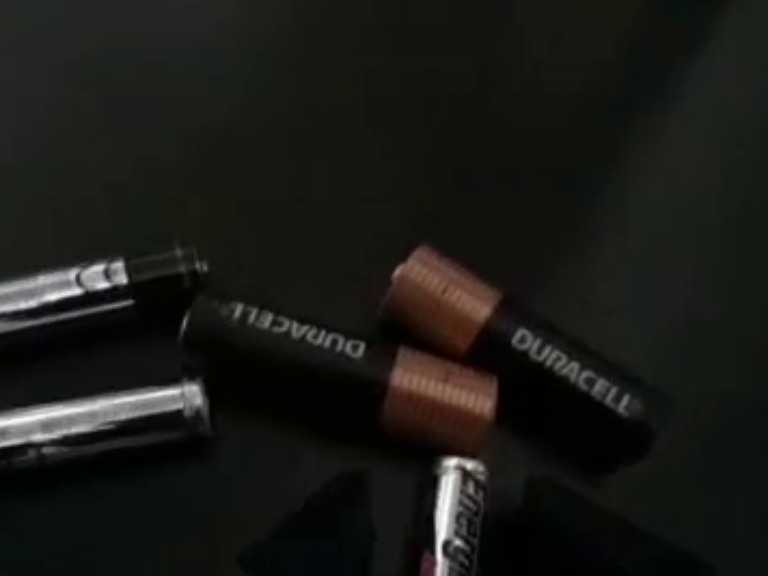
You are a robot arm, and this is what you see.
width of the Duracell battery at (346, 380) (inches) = 0.5
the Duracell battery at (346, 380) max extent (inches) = 1.8
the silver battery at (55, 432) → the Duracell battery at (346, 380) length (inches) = 1.5
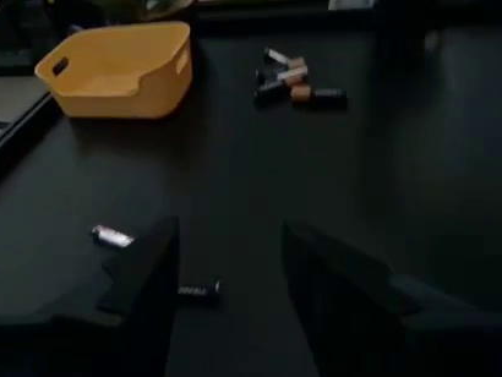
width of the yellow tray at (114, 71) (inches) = 6.2
